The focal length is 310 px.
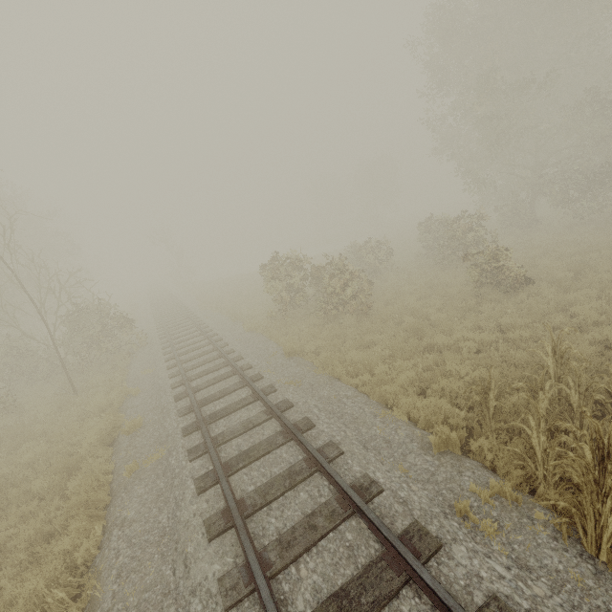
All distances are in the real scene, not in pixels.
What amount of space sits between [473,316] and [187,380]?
972cm

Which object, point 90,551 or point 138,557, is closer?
point 138,557

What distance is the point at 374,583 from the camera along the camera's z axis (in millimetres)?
3480

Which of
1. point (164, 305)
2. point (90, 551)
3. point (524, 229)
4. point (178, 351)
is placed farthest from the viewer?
point (164, 305)

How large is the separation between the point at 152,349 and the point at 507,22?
29.8 m

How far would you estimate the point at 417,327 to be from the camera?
10.3 meters

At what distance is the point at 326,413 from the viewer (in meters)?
6.93

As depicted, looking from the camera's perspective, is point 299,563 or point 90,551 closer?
point 299,563

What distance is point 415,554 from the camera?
366 cm

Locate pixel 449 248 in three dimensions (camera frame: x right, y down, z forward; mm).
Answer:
(8025, -3226, 17062)

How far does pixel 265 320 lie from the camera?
15148 mm

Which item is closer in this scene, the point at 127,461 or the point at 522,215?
the point at 127,461

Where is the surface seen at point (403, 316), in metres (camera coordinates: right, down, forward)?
(3.84, 0.44, 12.11)

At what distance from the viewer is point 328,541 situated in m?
4.11

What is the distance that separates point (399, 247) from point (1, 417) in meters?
26.9

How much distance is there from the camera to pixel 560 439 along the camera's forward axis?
4258 mm

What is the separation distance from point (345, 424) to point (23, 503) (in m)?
7.44

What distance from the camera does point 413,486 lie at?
4.67 m

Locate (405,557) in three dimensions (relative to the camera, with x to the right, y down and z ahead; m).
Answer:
(1.14, 2.88, 3.49)

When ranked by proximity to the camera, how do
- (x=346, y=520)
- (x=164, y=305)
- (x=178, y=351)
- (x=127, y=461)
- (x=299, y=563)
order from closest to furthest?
(x=299, y=563)
(x=346, y=520)
(x=127, y=461)
(x=178, y=351)
(x=164, y=305)

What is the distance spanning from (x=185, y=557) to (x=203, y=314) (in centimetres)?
1690

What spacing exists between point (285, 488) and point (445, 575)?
249cm

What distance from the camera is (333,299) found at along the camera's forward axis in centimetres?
1341
